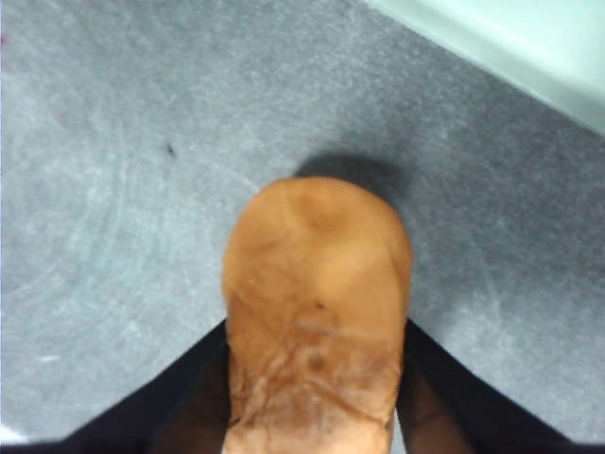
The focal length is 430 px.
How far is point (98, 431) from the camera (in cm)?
6.9
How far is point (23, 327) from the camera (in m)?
0.174
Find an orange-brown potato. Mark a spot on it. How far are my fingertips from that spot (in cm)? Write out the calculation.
Where the fingertips would meet: at (313, 328), depth ≈ 12.3 cm
Orange-brown potato: at (318, 254), depth ≈ 9.5 cm
Forward = object depth − fingertip depth = 9.5 − 12.3 = -2.8 cm
Right of the fingertips ≈ 0.1 cm
Down from the fingertips ≈ -2.3 cm
Total distance = √(forward² + right² + down²) = √((-2.8)² + 0.1² + (-2.3)²) = 3.6 cm
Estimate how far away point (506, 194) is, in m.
0.133
